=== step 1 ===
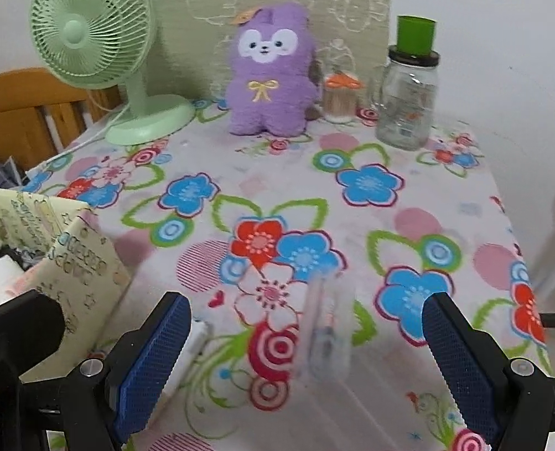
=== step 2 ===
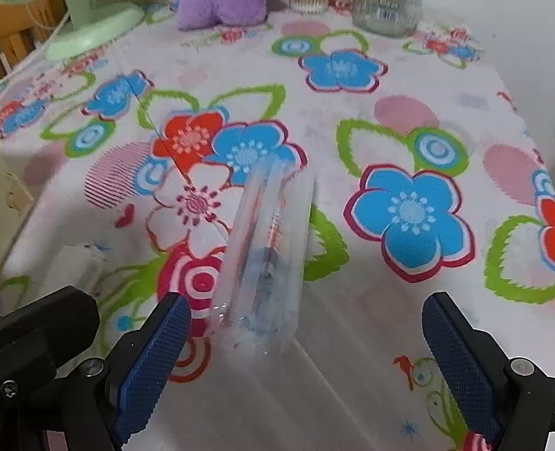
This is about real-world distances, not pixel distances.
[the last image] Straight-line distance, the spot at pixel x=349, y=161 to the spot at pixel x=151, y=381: 18.0 cm.
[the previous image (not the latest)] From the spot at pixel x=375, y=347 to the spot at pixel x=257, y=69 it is 39.7 cm.
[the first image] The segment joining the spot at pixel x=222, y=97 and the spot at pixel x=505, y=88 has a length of 53.9 cm.
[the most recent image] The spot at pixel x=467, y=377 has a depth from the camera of 7.5 cm.
